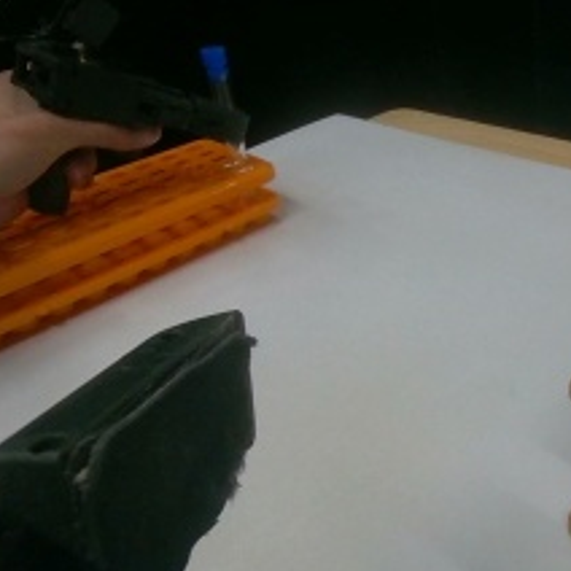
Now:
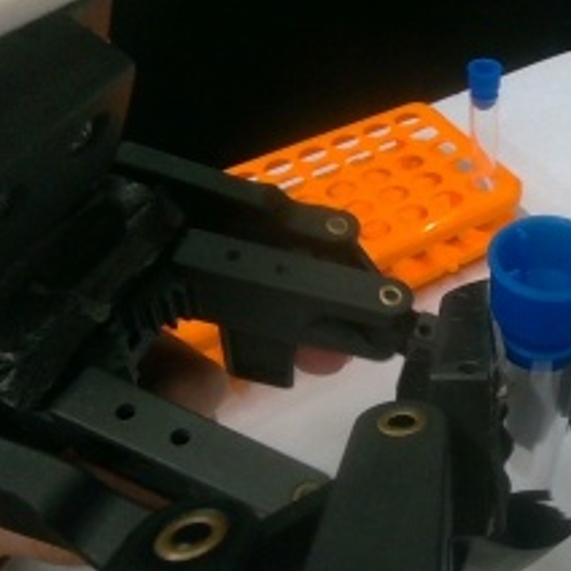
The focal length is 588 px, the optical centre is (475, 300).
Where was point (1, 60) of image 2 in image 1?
out of view
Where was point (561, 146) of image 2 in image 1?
[328, 164]
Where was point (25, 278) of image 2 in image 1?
out of view
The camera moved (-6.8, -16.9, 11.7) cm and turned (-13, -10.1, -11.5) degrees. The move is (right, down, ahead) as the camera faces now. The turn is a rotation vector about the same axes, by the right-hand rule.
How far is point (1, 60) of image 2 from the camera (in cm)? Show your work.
In image 1: out of view, so can't triangulate
Depth by eye ≈ 10.0 cm
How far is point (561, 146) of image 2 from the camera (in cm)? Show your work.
In image 1: (328, 164)
Lens distortion: small
With the camera's turn undone = (328, 164) rotated by (13, 10.1, 11.5) degrees = (472, 0)
Disparity in y = 0 - 146 = -146 px
Pixels from centre = 0 - 300 = -300 px
Depth = (focal length * move down - pixels from centre * move ahead) / disparity = (588 * (-16.9) - (-300) * 11.7) / (-146) = (-9937.2 - (-3510)) / (-146) = -6427.2 / (-146) = 44.0 cm
